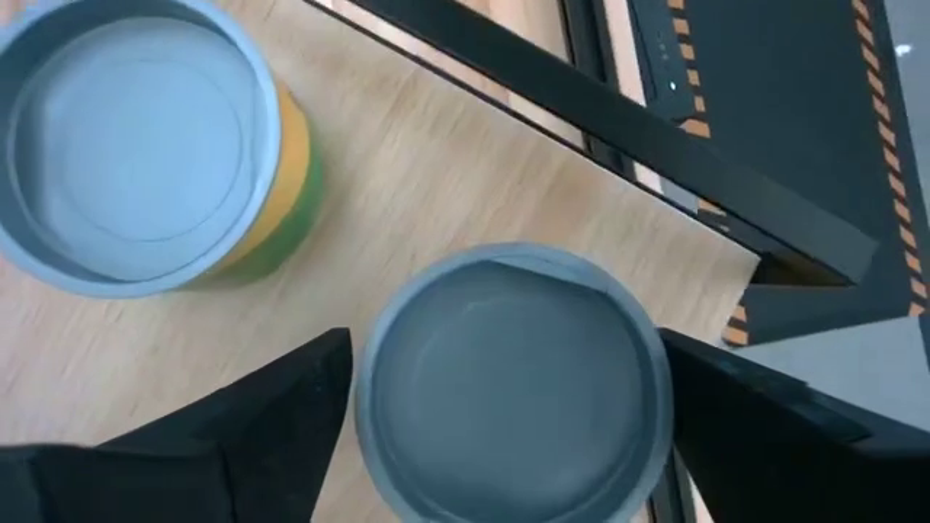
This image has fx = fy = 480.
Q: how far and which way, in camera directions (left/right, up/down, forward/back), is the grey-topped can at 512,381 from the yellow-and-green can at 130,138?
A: right by 8.4 cm, down by 5.3 cm, back by 0.1 cm
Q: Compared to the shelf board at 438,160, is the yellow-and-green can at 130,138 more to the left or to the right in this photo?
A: left
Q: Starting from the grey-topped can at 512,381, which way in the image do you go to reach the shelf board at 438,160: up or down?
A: up
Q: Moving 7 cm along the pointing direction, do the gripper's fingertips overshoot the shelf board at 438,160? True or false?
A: true
